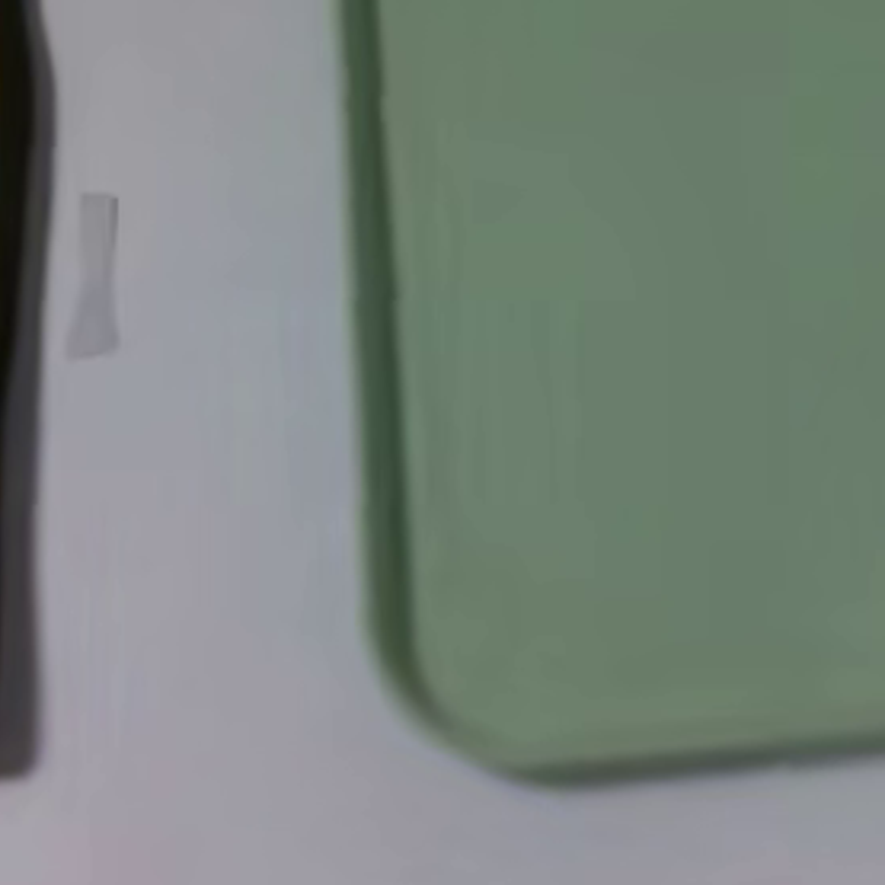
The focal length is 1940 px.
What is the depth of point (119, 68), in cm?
46.1
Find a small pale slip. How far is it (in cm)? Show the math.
Location: (97, 276)
Endpoints: (94, 193), (94, 356)
Size in the image = 356 − 193 = 163 px
Actual size ≈ 3.9 cm
Distance = focal length × actual size ÷ size in the image = 1940 × 3.9 ÷ 163 = 46.4 cm
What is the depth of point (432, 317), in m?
0.437
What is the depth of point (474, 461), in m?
0.424
